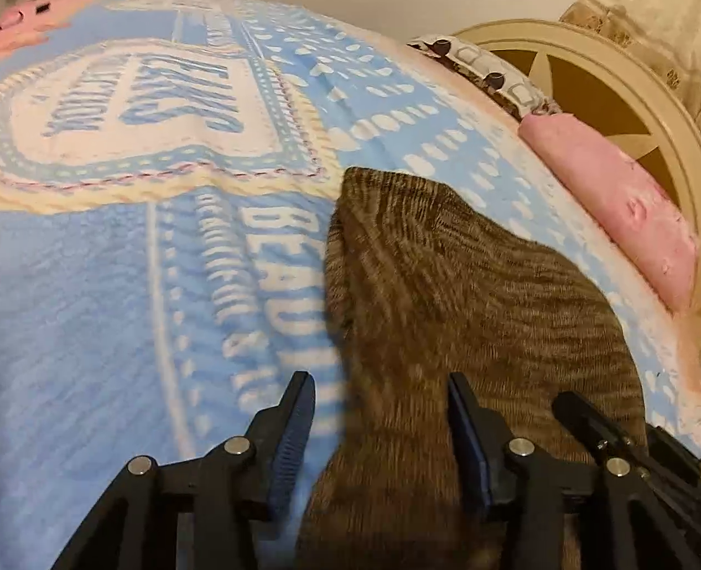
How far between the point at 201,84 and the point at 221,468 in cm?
27.7

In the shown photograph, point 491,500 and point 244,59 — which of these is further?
point 244,59

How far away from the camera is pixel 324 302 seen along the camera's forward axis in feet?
0.46

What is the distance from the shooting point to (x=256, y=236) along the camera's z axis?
14.8cm

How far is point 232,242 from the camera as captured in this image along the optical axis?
0.14 meters

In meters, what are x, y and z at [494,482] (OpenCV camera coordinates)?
(0.031, 0.044, 0.061)

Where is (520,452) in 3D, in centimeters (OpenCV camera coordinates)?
(4.0, 4.0, 6.7)

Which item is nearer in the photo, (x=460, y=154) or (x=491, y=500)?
(x=491, y=500)

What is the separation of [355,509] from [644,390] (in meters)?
0.29

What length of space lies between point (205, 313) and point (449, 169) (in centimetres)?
25.2

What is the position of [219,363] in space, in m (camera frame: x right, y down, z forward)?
(-0.044, 0.026, 0.106)

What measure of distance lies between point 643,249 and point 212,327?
73.4cm

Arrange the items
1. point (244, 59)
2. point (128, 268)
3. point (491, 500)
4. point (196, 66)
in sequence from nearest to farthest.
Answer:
1. point (491, 500)
2. point (128, 268)
3. point (196, 66)
4. point (244, 59)

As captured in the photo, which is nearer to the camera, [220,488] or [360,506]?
[220,488]

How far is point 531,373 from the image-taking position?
0.14 metres

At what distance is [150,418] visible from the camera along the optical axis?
0.280 feet

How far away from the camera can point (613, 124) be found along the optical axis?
821 millimetres

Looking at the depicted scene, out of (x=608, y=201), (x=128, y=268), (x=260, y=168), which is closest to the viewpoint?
(x=128, y=268)

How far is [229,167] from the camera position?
0.17 metres

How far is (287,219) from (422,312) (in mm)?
79

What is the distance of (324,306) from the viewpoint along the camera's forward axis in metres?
0.14

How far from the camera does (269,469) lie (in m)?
0.07

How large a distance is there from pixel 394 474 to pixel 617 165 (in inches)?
31.81
